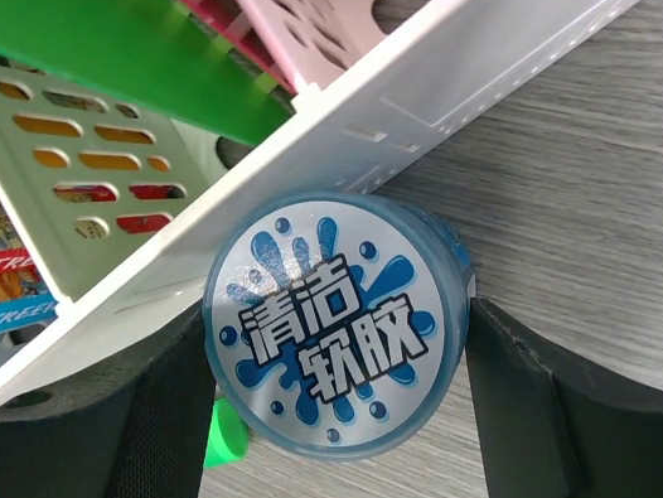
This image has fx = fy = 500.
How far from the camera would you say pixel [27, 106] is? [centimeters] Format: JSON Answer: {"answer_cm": 15.1}
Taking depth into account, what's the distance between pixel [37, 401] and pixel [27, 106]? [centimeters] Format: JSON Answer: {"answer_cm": 10.9}
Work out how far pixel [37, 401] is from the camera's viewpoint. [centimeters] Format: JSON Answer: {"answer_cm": 7.8}
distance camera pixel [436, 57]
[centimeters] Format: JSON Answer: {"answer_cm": 9.6}
